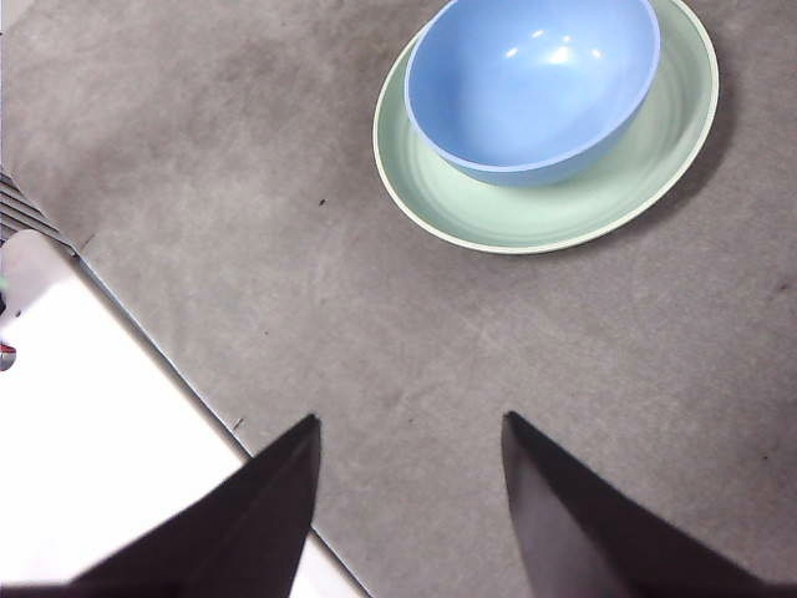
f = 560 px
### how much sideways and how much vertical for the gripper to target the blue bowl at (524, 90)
Right by 7.4 centimeters / up by 6.5 centimeters

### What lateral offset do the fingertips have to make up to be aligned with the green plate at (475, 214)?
Right by 4.1 centimeters

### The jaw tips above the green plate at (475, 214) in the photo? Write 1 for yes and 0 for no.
0

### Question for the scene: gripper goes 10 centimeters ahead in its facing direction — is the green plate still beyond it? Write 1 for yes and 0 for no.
1

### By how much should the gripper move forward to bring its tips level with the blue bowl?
28.1 centimeters

